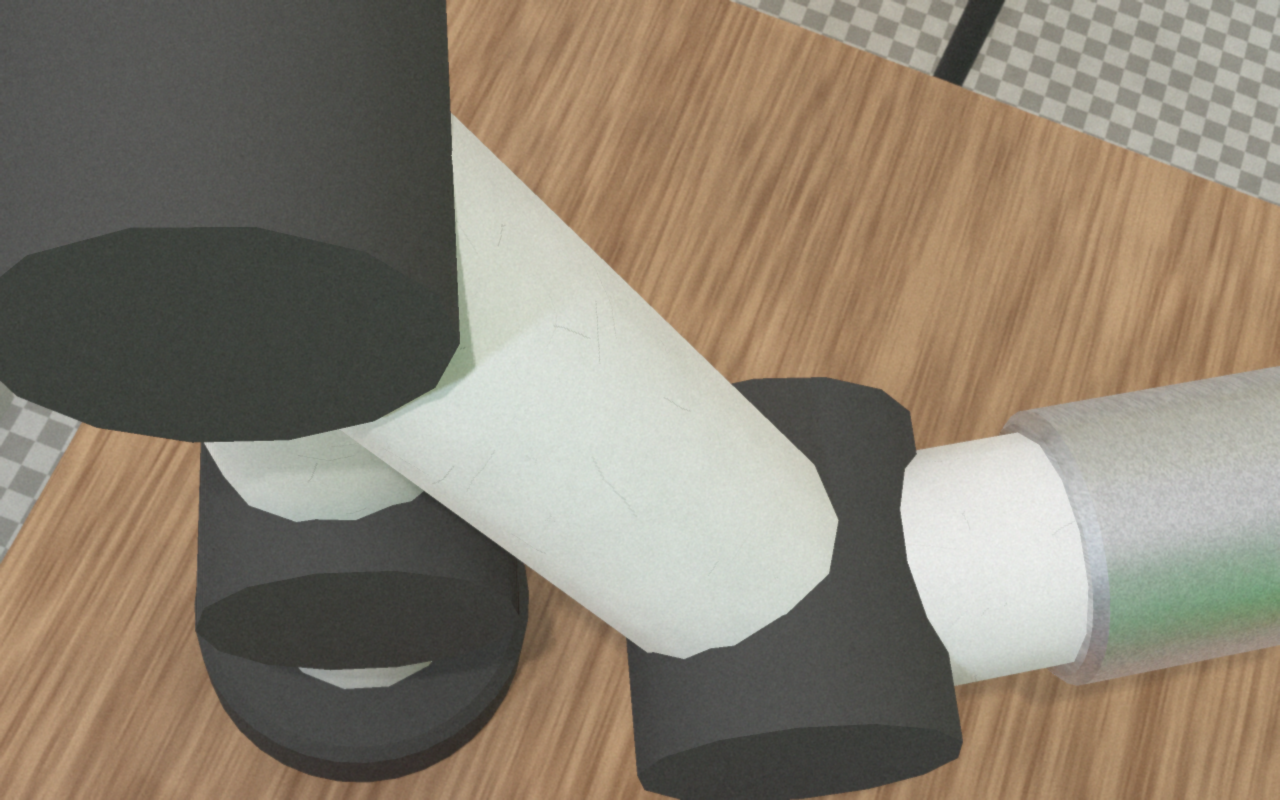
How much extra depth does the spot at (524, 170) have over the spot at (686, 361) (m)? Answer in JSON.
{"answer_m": 0.292}
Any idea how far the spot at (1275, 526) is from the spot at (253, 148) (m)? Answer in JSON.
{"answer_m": 0.276}
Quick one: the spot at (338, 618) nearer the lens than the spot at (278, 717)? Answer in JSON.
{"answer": true}
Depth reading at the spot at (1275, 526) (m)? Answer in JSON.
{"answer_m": 0.419}
